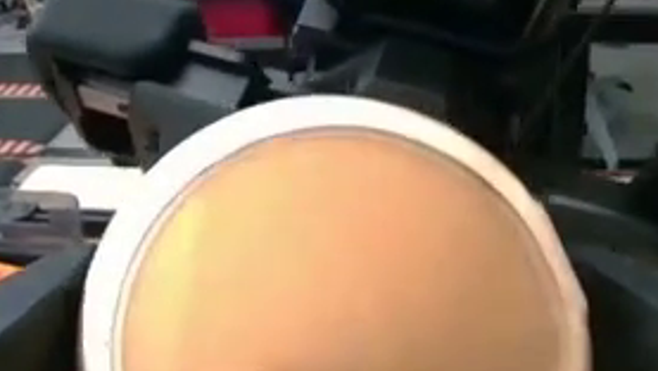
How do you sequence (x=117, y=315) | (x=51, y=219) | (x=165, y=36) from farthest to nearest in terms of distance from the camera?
(x=51, y=219) → (x=165, y=36) → (x=117, y=315)

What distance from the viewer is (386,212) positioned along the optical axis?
9.3 centimetres

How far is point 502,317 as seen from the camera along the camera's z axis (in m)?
0.092

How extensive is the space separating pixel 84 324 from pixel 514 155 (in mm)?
124

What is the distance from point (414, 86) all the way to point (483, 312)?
0.097m

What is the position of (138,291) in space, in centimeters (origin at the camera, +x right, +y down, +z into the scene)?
(-2.2, 1.2, 8.9)

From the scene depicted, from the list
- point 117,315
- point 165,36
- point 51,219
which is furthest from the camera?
point 51,219

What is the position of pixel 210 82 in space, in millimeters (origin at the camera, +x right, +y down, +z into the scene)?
(-29, -25, 186)

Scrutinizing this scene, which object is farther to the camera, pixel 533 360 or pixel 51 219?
pixel 51 219

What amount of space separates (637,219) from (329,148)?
0.359 feet

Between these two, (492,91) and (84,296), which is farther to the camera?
(492,91)

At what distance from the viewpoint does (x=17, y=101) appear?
3282 millimetres

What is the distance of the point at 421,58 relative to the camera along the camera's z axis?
182mm

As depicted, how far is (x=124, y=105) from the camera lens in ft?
0.641

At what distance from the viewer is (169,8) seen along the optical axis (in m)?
0.184

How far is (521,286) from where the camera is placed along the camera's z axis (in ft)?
0.306

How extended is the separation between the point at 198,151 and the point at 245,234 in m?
0.012

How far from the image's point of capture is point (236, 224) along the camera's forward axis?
91 mm

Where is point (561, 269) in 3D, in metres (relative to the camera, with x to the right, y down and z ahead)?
(0.028, 0.010, 0.096)

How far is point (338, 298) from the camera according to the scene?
9.1 cm

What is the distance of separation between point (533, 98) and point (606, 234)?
3.6 cm

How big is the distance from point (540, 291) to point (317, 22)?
0.109 m

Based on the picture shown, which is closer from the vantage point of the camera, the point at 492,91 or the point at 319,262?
the point at 319,262
